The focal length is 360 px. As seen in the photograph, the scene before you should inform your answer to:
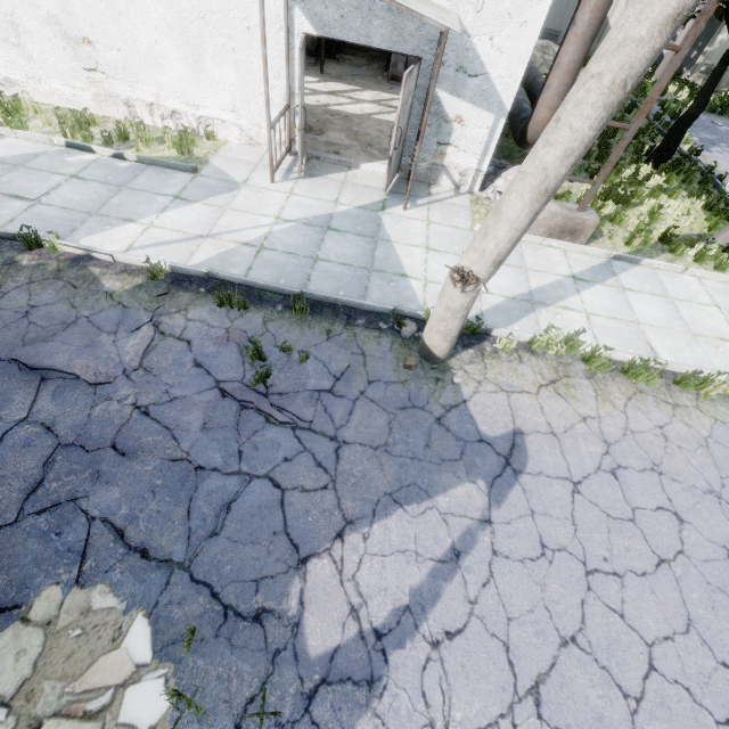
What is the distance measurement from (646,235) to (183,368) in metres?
9.84

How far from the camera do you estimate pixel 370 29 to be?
691cm

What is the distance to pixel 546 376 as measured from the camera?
5559 millimetres

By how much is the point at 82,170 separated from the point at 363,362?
23.1ft

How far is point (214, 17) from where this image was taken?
7.09 meters

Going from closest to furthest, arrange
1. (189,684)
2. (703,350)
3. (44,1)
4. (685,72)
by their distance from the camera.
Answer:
(189,684)
(703,350)
(44,1)
(685,72)

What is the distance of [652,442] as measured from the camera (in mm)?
5074

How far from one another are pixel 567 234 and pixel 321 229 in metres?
5.33

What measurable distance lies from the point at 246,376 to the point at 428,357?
256cm

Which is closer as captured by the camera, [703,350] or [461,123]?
[703,350]

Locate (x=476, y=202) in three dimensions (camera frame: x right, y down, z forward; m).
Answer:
(2.67, -3.86, 8.66)

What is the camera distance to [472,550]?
3883mm

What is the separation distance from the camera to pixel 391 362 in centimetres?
530

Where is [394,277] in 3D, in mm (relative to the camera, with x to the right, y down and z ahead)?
(540, -1558, 6516)

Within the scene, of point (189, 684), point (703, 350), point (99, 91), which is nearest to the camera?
point (189, 684)

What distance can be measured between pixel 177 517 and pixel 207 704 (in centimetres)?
154

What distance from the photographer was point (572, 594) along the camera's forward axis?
3.76 metres

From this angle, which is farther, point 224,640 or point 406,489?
point 406,489

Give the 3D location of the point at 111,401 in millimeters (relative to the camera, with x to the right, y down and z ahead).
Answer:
(-3026, 442, 4352)

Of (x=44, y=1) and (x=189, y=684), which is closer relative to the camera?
(x=189, y=684)

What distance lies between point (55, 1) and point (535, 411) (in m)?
11.8

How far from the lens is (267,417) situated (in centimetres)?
450

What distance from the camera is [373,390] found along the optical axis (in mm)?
4969
